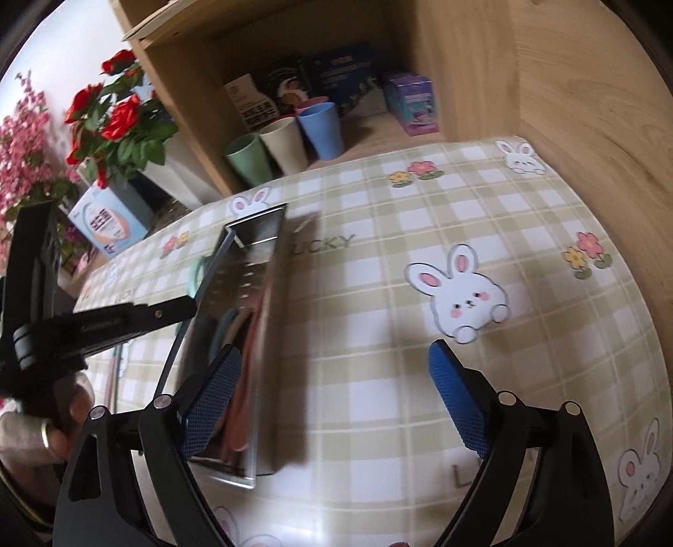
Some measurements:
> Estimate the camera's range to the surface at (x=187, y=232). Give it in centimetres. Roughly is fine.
43 cm
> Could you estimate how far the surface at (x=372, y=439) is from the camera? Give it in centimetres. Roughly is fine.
16 cm
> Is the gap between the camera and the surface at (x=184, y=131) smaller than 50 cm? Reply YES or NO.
YES
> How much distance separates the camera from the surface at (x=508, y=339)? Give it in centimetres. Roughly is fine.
17 cm
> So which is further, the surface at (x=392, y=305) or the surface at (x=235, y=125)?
The surface at (x=235, y=125)
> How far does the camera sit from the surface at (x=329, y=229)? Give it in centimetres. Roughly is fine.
31 cm
